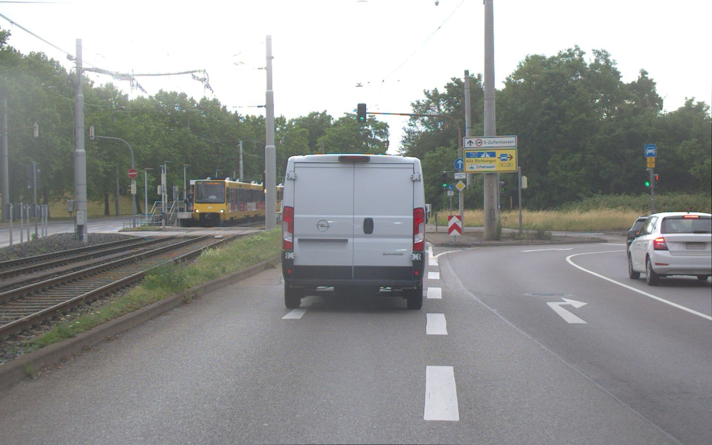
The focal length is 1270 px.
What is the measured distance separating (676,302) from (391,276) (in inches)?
241

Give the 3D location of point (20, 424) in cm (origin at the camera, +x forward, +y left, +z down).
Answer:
(871, 228, 140)

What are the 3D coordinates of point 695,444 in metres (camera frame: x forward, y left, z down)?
(8.33, -2.24, 1.47)

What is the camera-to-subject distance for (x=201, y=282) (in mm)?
21568

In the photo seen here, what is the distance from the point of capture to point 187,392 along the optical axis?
407 inches

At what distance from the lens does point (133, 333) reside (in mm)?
14841

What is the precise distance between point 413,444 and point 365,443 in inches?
12.1

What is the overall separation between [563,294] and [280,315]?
22.2ft

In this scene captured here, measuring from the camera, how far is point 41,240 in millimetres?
45004

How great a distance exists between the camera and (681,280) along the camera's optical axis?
2458 cm

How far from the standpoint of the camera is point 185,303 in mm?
18409

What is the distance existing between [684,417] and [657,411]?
335 mm

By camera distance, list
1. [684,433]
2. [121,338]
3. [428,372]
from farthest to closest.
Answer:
[121,338] → [428,372] → [684,433]

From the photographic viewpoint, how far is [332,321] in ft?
55.9

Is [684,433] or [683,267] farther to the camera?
[683,267]

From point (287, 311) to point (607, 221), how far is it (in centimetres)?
5567

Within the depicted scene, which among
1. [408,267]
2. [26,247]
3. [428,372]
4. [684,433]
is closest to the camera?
[684,433]

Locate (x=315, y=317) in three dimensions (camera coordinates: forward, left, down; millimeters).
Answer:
(17485, 523, 1355)

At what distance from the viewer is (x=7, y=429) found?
8.59 metres

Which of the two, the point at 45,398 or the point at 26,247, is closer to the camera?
the point at 45,398

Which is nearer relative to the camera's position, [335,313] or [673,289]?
[335,313]

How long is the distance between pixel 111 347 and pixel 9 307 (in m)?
7.47

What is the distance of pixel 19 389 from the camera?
10.2 metres
